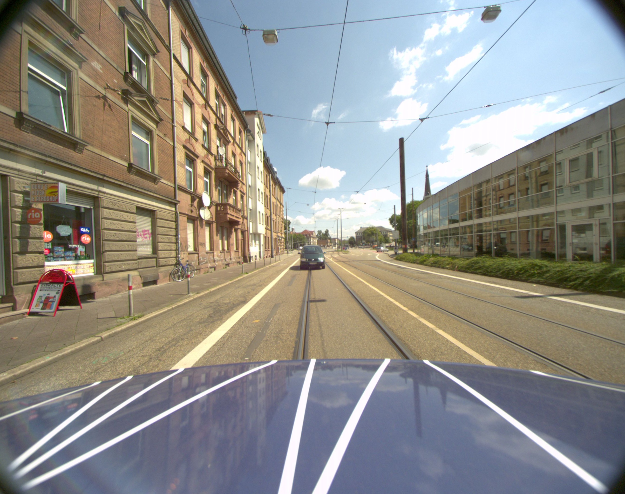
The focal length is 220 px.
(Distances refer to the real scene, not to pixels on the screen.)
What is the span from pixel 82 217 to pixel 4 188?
9.15 ft

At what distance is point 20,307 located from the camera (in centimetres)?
516

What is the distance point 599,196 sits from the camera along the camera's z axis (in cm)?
978

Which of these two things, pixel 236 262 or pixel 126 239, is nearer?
pixel 126 239

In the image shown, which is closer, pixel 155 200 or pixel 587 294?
pixel 587 294

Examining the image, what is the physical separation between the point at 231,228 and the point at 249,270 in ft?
14.7

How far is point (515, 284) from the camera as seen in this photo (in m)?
8.40

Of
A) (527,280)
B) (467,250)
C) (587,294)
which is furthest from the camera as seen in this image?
(467,250)

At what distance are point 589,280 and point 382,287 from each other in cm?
575

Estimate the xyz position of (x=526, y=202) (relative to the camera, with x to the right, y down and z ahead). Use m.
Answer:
(12.97, -2.83, 13.38)

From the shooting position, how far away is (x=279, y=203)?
46205 millimetres

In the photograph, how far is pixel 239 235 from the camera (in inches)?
819

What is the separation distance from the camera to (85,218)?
23.6 ft

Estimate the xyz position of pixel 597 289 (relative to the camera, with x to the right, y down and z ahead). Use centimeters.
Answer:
(791, 113, 613)

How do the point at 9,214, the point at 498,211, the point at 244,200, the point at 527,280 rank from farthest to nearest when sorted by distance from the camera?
the point at 244,200 → the point at 498,211 → the point at 527,280 → the point at 9,214

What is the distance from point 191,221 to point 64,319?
27.7 ft

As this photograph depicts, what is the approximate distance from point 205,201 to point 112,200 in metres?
6.33

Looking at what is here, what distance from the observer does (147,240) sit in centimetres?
956

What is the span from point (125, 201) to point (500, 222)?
72.6ft

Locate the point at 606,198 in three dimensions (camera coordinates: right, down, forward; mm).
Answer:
(12837, -2235, 9622)

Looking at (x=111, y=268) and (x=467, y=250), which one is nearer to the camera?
(x=111, y=268)

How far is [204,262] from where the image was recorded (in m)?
14.0

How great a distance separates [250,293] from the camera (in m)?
8.58
